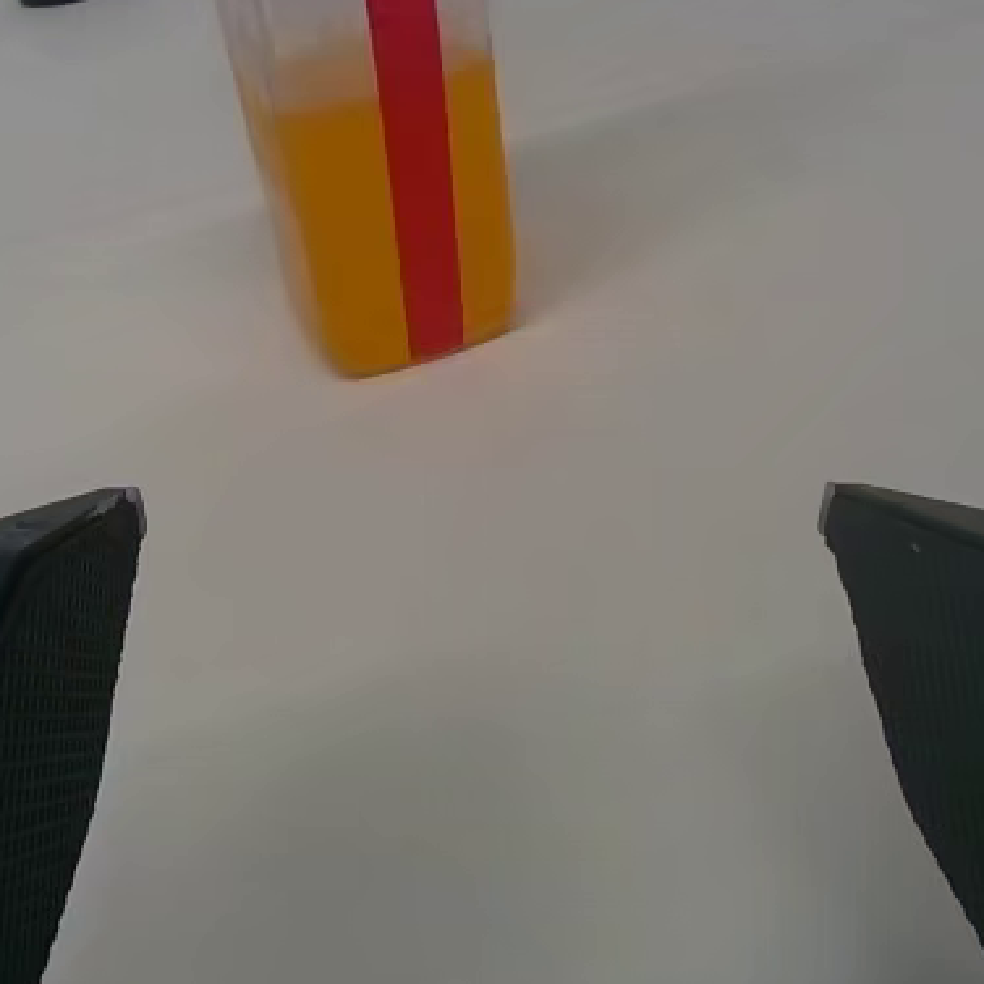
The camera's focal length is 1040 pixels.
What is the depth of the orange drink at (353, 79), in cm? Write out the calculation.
True span ≈ 4.4 cm
Opposite edges: (240, 92), (492, 64)
Span in the image = sqrt((492 - 240)^2 + (92 - 64)^2) = 254 px
Depth = focal length * true span / span in the image = 1040 * 4.4 / 254 = 18.0 cm
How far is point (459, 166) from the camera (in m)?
0.187
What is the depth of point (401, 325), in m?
0.198
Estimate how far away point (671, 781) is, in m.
0.117
